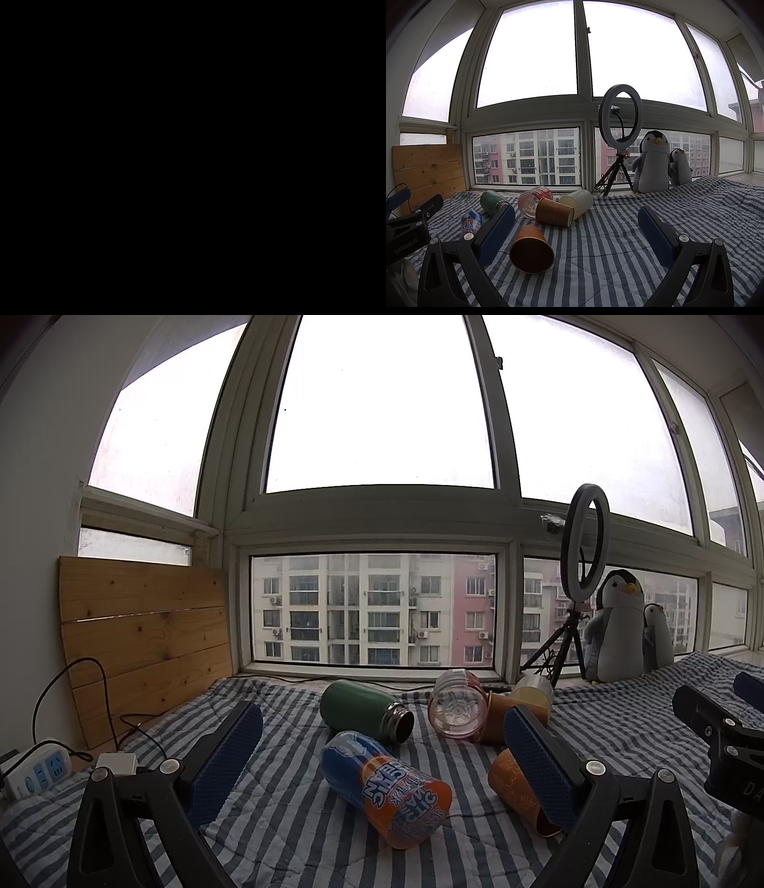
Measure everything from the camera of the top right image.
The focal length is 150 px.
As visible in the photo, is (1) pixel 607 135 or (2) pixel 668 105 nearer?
(1) pixel 607 135

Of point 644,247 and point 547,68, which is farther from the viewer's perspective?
point 547,68

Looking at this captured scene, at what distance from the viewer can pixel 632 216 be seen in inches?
14.85

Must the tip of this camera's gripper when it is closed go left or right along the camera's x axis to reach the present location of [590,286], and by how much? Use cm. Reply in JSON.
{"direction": "right", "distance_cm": 2.2}

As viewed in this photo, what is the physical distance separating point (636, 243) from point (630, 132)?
0.465 m

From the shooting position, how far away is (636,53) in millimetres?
635

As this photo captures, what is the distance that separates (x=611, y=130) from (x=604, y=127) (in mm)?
218

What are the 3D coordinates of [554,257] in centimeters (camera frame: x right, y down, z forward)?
(-3.4, 15.0, 19.5)

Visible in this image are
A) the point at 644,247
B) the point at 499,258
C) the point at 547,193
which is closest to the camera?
the point at 499,258

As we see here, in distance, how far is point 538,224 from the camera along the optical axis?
352 millimetres

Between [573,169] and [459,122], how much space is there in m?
0.724

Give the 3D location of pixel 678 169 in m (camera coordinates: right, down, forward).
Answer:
(0.510, 0.032, 0.587)

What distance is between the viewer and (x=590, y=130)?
65.1 cm

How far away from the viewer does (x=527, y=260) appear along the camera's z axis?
0.205 m

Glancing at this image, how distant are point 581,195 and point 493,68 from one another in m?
0.868

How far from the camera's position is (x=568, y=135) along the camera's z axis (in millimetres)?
702

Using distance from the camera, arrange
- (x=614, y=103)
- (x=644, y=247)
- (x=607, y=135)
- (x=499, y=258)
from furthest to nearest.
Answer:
(x=614, y=103) > (x=607, y=135) > (x=644, y=247) > (x=499, y=258)

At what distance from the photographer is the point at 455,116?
604mm

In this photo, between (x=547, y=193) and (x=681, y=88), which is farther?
(x=681, y=88)

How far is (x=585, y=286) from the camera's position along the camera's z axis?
15.7 cm

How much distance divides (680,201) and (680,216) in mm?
132

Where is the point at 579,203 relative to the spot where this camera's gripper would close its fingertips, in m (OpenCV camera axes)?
(0.011, 0.073, 0.257)

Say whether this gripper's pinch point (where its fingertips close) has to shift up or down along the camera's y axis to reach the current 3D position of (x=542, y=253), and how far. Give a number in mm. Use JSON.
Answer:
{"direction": "down", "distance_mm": 121}

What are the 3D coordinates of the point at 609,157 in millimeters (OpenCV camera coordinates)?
(170, -28, 705)

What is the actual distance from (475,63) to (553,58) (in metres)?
0.526

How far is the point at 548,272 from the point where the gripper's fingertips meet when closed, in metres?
0.163

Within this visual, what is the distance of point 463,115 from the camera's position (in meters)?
0.632
